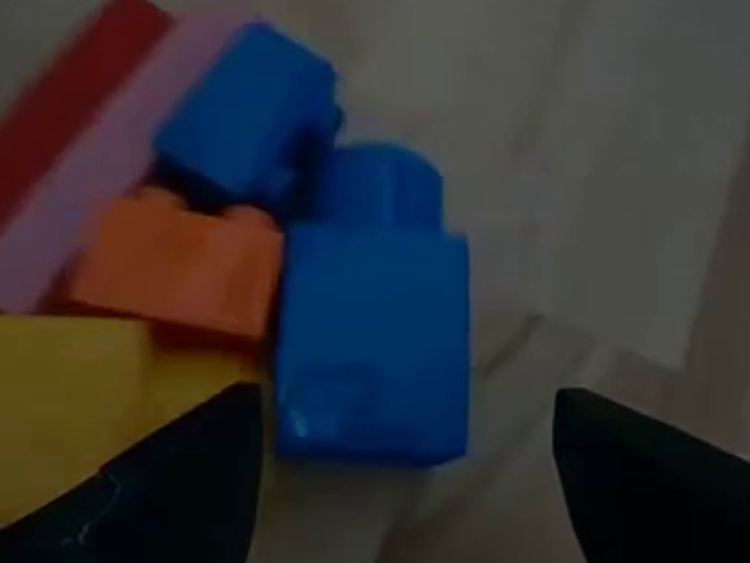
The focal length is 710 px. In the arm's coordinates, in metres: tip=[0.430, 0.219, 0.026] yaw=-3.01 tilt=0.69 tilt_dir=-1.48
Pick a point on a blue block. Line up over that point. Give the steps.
Blue block: at (372, 340)
Spot straight below the gripper: (416, 412)
Gap right in the picture ≈ -0.007 m
Gap up in the picture ≈ 0.010 m
Picture right, in the arm's axes = (cos(yaw), sin(yaw)) = (cos(-3.01), sin(-3.01)) = (-0.991, -0.131)
Picture up, in the arm's axes = (-sin(yaw), cos(yaw)) = (0.131, -0.991)
Move = gap right · picture right + gap up · picture up = -0.007 · (-0.991, -0.131) + 0.010 · (0.131, -0.991) = (0.008, -0.009) m
Goal = tip + move = (0.430, 0.219) + (0.008, -0.009) = (0.438, 0.210) m
Distance to move = √(0.008² + (-0.009)²) = 0.012 m
Lined up before moving (within 0.02 m)? 0.012 < 0.02, so yes
